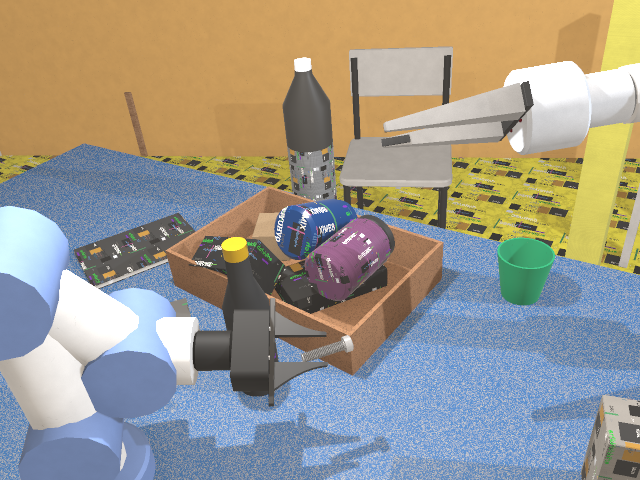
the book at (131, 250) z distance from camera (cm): 109.8
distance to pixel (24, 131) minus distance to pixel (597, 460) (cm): 321.7
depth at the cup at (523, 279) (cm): 86.0
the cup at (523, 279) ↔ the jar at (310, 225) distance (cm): 32.9
